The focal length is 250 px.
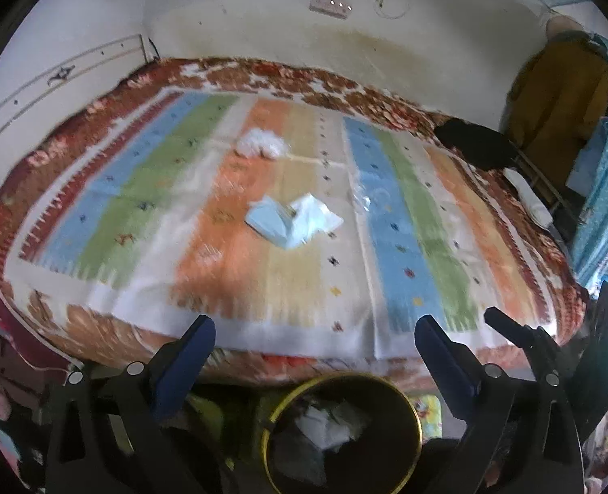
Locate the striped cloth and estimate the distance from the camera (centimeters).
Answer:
[149,210], 36.8 centimeters

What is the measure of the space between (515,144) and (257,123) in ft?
4.65

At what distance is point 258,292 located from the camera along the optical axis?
331 mm

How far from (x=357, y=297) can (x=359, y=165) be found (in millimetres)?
396

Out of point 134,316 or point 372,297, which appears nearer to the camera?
point 134,316

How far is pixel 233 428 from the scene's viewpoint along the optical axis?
479 millimetres

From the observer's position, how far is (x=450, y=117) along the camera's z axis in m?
1.09

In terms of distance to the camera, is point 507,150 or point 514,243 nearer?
point 514,243

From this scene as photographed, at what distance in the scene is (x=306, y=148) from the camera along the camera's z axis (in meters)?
0.61

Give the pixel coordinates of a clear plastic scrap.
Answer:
[365,197]

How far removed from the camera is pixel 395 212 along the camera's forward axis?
0.53m

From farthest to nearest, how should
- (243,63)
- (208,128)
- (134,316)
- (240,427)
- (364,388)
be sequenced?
(243,63) → (208,128) → (240,427) → (364,388) → (134,316)

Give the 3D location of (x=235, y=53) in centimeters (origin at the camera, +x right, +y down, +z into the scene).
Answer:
(-35.6, -97.2, 93.7)

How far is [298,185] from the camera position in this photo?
507 millimetres

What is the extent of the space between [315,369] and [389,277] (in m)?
0.19

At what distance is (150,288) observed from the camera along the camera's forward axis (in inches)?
11.40

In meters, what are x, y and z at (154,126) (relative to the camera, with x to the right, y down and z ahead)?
(-0.435, -0.348, 0.558)

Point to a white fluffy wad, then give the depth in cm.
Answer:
(263, 145), 50.1 cm

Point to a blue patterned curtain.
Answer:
[606, 193]

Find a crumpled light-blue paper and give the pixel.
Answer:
(291,222)

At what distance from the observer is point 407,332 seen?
0.34m

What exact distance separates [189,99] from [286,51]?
582 mm

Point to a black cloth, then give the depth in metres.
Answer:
[472,143], 1.013 metres
